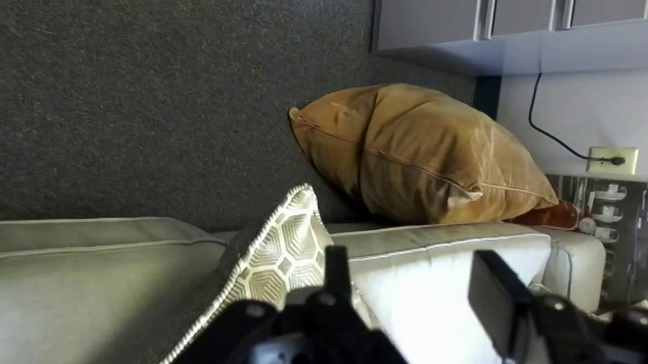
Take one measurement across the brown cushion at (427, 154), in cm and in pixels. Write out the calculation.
True size: about 53.8 cm
Opposite edges: (306, 154), (528, 154)
Size in pixels = 528 - 306 = 222 px
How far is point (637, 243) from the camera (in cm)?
132.3
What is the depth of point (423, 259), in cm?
84.7
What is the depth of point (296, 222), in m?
0.42
